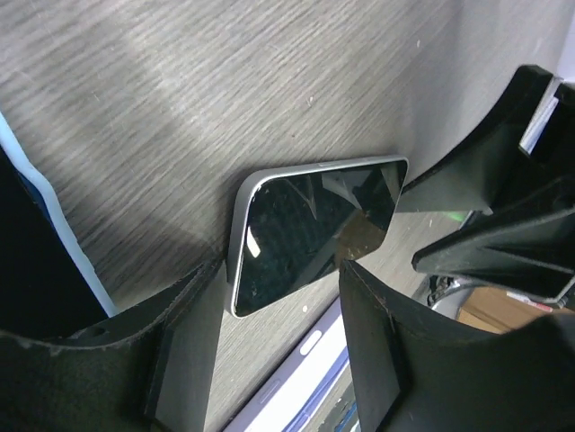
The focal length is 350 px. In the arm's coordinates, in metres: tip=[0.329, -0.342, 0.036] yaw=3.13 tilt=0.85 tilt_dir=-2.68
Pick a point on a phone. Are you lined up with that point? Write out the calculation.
Phone: pixel (314, 229)
Where the gripper would land if lowered vertically: (263, 250)
Offset right in the image ≈ 0.036 m
Offset up in the image ≈ -0.006 m (as if seen from straight overhead; perspective puts the point's pixel above the landing spot)
Image right, in the arm's axes = (cos(yaw), sin(yaw)) = (cos(3.13), sin(3.13)) = (-1.000, 0.012)
Image up, in the arm's axes = (-sin(yaw), cos(yaw)) = (-0.012, -1.000)
Move = offset right × image right + offset up × image up = 0.036 × (-1.000, 0.012) + (-0.006) × (-0.012, -1.000) = (-0.036, 0.006) m
New position = tip + move = (0.329, -0.342) + (-0.036, 0.006) = (0.293, -0.336) m
Length of the move = √((-0.036)² + 0.006²) = 0.036 m
Lined up (within 0.02 m)? 0.036 ≥ 0.02, so no
